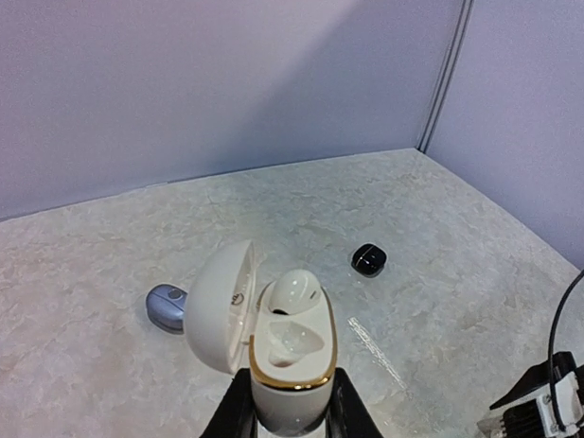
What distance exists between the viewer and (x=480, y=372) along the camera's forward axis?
0.343m

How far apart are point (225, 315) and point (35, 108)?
51.2cm

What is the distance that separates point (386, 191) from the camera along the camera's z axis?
0.679 metres

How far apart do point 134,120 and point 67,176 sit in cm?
15.6

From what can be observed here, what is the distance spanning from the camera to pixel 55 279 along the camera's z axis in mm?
348

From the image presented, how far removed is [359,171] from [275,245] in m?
0.338

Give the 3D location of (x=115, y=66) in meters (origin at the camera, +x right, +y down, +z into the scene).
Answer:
(-0.275, -0.237, 0.411)

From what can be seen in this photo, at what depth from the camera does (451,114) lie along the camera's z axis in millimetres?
874

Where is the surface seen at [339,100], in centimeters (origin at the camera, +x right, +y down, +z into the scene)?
(10.8, -27.0, 69.9)

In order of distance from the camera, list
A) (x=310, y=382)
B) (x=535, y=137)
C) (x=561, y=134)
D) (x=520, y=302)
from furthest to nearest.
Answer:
1. (x=535, y=137)
2. (x=561, y=134)
3. (x=520, y=302)
4. (x=310, y=382)

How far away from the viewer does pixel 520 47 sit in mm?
623

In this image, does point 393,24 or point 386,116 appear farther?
point 386,116

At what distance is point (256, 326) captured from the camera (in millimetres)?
81

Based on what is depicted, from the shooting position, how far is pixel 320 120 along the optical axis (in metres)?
0.705

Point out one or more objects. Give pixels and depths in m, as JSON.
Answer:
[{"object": "gold-rimmed white case", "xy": [287, 377], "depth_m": 0.068}]

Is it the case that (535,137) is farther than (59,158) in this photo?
Yes

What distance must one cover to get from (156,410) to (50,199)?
1.396ft

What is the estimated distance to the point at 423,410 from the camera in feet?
0.981
